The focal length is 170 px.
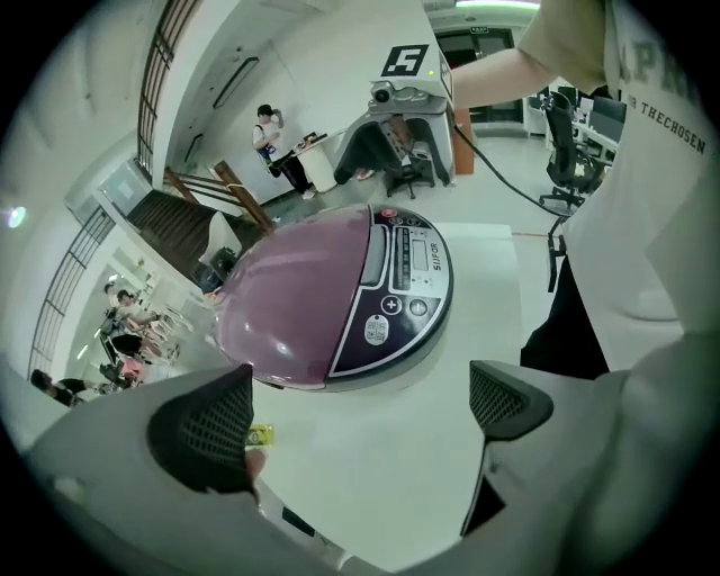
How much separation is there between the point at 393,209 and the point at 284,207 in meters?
3.552

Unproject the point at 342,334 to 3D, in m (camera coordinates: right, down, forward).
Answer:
(-0.015, 0.039, 0.121)

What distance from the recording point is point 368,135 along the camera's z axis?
18.8cm

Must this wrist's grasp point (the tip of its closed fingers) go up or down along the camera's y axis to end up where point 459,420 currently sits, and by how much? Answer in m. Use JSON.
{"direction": "down", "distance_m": 0.162}

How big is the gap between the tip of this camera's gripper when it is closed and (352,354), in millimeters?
16

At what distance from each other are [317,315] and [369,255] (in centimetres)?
7.0

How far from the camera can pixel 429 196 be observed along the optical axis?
1.901 m

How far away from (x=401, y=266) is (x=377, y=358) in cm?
7.9

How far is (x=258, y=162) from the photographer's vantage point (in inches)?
111.86

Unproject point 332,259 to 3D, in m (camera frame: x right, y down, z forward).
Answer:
(-0.028, -0.022, 0.155)

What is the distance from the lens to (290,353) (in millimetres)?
124

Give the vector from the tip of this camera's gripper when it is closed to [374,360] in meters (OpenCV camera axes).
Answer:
(0.000, 0.000, 0.000)

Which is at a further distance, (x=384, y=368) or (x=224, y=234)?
(x=224, y=234)

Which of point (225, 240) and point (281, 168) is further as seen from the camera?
point (281, 168)

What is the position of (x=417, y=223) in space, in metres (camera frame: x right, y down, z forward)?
(0.063, -0.068, 0.184)

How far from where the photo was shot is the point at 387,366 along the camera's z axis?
0.109 meters

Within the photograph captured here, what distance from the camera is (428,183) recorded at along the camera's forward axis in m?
2.055

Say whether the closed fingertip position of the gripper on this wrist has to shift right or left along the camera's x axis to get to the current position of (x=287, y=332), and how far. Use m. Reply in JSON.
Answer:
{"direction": "left", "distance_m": 0.070}

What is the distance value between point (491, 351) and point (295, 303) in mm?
312

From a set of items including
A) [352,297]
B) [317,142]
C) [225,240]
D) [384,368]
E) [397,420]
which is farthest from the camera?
[317,142]

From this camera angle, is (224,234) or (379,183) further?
(379,183)

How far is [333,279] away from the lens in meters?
0.145

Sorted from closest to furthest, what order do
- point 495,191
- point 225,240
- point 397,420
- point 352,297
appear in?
point 352,297, point 397,420, point 225,240, point 495,191

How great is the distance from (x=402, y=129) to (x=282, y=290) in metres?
0.253

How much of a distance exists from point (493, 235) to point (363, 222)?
1.250 ft

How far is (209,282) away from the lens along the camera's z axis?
84.9 cm

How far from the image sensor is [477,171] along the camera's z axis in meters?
1.857
